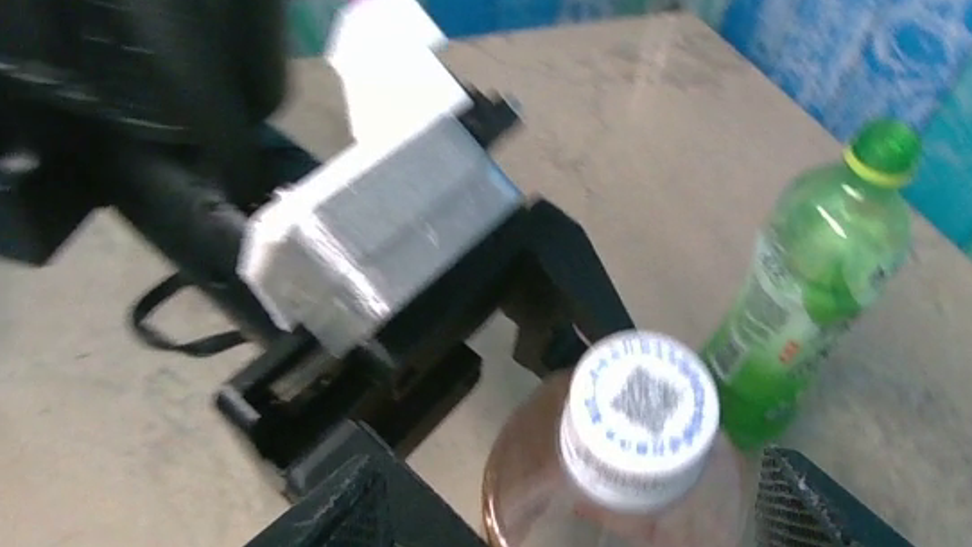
Find the true width of the white cap at (641, 415).
approximately 2.9 cm
teleop here, will the yellow-green cap at (883, 153) fit between the pads at 5 cm open?
yes
Out of the white cap at (641, 415) and the yellow-green cap at (883, 153), which is closer in?
the white cap
